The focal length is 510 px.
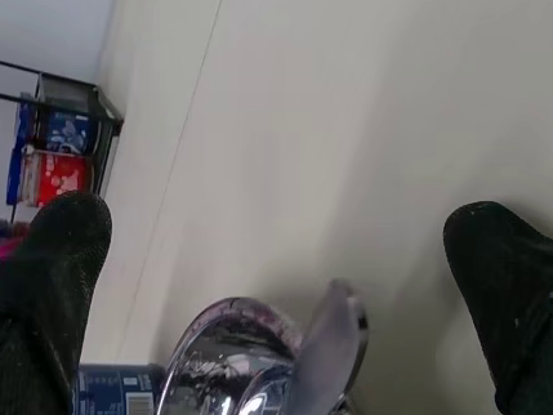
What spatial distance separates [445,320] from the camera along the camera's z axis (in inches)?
4.48

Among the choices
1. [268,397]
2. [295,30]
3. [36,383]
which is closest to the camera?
[36,383]

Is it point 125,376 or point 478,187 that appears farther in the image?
point 125,376

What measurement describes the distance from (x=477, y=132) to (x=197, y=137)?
0.179m

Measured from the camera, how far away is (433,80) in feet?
0.429

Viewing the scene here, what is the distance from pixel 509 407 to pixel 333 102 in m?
0.108

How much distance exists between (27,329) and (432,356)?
3.33 inches

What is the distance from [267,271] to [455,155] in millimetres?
86

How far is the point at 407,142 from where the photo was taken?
0.443 feet

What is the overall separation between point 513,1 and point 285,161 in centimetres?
9.1

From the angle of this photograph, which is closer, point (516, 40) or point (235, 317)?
point (516, 40)

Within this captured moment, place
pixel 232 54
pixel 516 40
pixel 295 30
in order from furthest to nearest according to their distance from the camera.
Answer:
pixel 232 54 > pixel 295 30 > pixel 516 40

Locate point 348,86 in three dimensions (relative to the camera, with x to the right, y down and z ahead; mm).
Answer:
(22, -38, 161)

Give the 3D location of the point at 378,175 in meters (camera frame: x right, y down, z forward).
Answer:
(0.027, -0.009, 0.142)

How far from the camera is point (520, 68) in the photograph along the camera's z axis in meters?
0.111

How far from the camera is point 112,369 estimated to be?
23.7cm

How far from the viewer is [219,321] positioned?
0.167 metres

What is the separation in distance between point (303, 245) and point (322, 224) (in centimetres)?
1.2

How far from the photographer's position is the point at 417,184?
5.09 inches

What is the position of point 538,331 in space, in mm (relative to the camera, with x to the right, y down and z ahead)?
(36, 17, 74)

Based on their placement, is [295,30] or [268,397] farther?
[295,30]

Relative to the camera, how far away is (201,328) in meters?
0.174

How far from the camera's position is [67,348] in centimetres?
7.5
